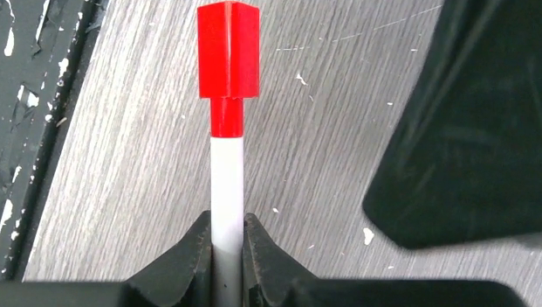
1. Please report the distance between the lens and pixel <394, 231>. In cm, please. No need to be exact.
Around 7 centimeters.
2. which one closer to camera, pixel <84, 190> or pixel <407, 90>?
Pixel <84, 190>, I think.
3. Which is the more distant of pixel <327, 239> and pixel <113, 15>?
I'd go with pixel <327, 239>.
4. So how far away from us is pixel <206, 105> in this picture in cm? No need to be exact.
Depth: 22 centimeters.
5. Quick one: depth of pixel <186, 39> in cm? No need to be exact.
21 centimeters, roughly.
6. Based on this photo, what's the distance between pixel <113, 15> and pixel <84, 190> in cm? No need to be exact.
10 centimeters
